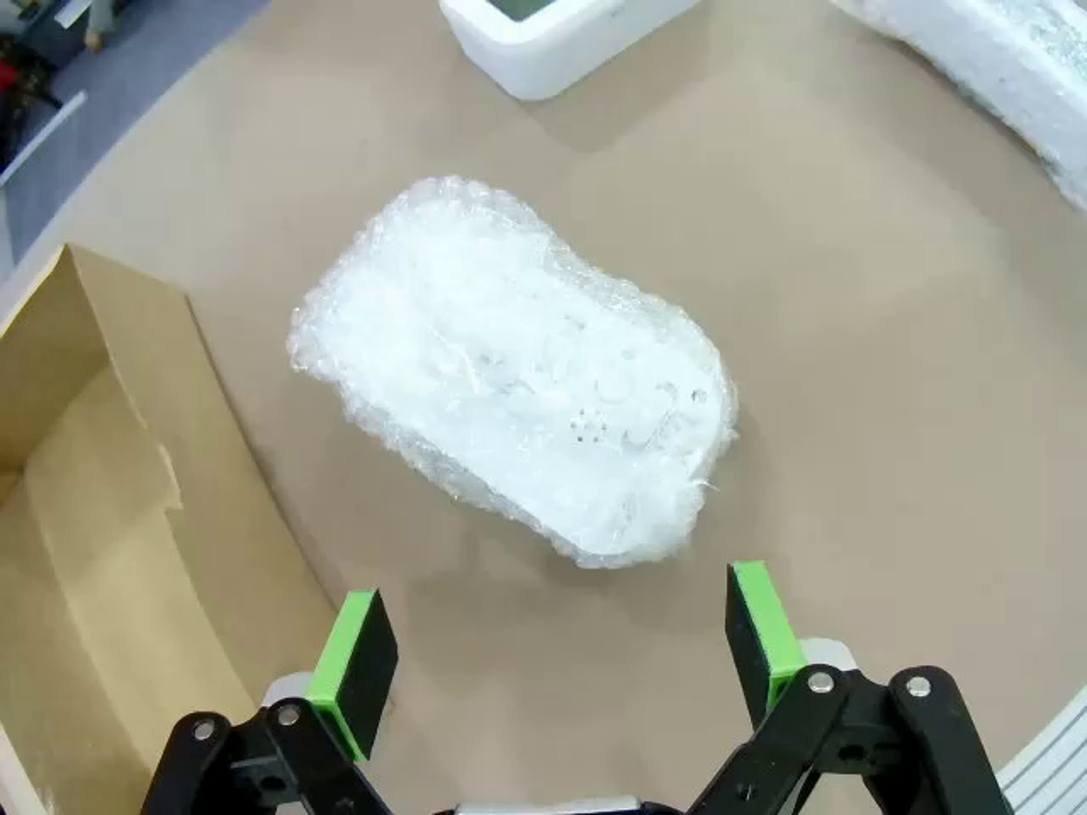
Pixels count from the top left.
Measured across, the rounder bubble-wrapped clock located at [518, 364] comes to 8.9 centimetres.
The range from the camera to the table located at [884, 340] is 23.3 centimetres.
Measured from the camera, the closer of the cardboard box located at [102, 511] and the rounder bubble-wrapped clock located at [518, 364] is the rounder bubble-wrapped clock.
